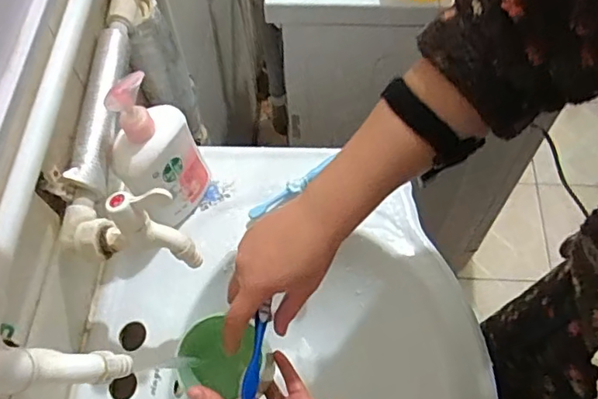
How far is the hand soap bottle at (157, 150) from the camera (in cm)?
57.5
